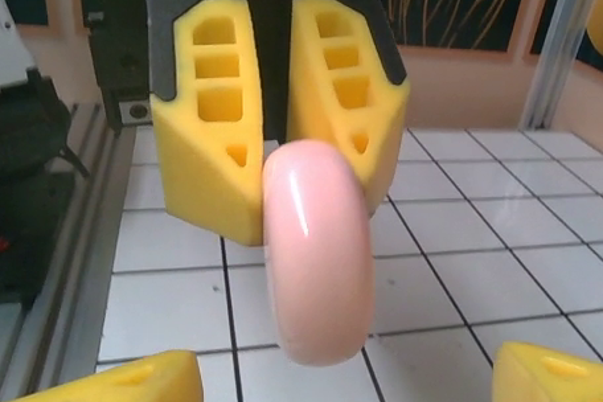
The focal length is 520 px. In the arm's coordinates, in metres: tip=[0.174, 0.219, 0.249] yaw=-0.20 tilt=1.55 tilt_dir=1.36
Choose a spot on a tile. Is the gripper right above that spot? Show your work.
Tile: at (489, 287)
Where the gripper would land: below the image
Offset right in the image ≈ 0.185 m
Offset up in the image ≈ 0.331 m
Image right, in the arm's axes = (cos(yaw), sin(yaw)) = (cos(-0.20), sin(-0.20)) = (0.980, -0.199)
Image up, in the arm's axes = (-sin(yaw), cos(yaw)) = (0.199, 0.980)
Move = offset right × image right + offset up × image up = 0.185 × (0.980, -0.199) + 0.331 × (0.199, 0.980) = (0.247, 0.288) m
Target = tip + move = (0.174, 0.219) + (0.247, 0.288) = (0.421, 0.507) m
Distance to move = √(0.247² + 0.288²) = 0.379 m
Lined up (within 0.02 m)? 0.379 ≥ 0.02, so no
